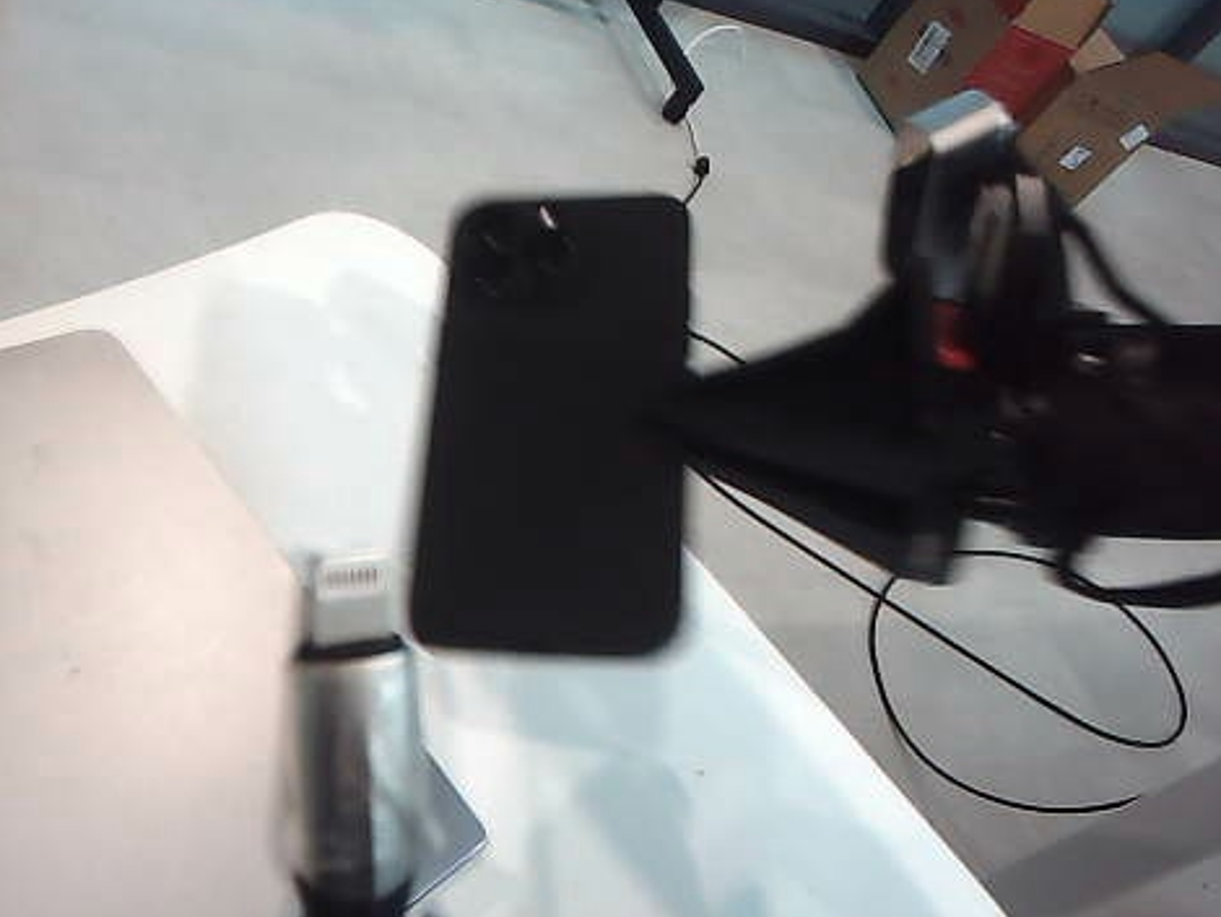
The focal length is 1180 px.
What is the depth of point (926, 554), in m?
0.335
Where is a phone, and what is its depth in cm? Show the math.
Position in the image: (554, 479)
Edge pixels: (433, 419), (659, 426)
Span in pixels = √((659 - 433)² + (426 - 419)²) = 226 px
Actual span ≈ 6.8 cm
Depth = focal length × actual span / span in pixels = 1180 × 6.8 / 226 = 35.5 cm
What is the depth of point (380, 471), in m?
0.471
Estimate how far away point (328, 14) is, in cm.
202.9
